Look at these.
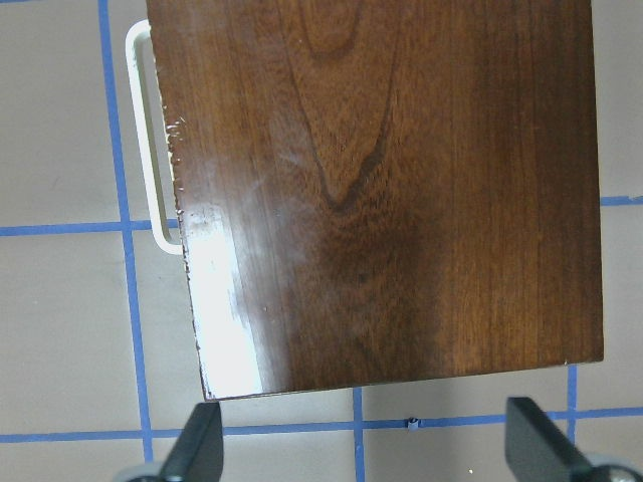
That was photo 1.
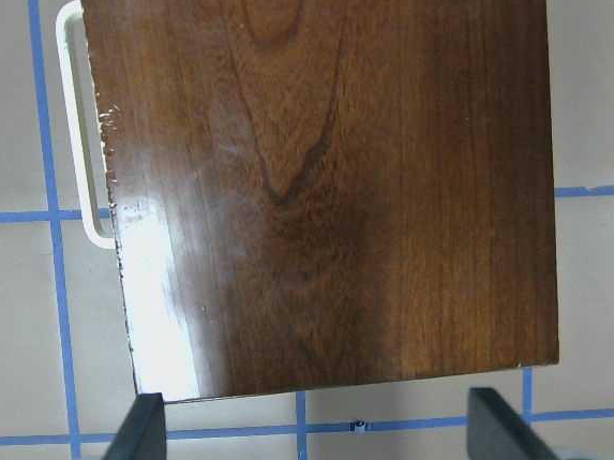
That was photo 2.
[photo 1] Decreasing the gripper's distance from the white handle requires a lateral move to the left.
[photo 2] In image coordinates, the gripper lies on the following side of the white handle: right.
